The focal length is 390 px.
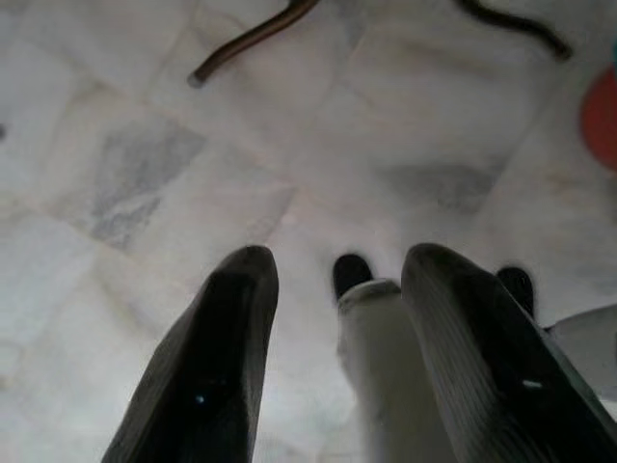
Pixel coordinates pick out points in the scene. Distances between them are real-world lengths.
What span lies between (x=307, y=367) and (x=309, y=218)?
0.245m

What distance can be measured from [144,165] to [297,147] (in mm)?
267

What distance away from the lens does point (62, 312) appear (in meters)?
0.684

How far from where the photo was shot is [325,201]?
0.669m

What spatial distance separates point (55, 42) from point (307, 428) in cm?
85.8

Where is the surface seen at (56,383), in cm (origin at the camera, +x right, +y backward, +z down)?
(-44.0, -68.1, 25.9)

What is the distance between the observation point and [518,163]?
0.689m

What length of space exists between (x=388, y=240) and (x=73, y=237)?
1.777ft

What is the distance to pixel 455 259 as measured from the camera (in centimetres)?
8.3

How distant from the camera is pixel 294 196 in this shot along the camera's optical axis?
2.202 feet

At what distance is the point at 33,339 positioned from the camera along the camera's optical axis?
0.686 meters

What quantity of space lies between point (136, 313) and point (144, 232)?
0.139 meters

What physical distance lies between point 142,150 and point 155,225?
0.433ft

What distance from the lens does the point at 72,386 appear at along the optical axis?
0.679 m

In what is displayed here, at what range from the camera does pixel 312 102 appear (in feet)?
2.227

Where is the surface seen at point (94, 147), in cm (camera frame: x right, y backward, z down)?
(-38.2, -69.7, -14.9)

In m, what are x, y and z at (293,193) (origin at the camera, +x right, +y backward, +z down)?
(-0.032, -0.672, -0.065)

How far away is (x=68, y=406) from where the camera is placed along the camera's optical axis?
2.227ft
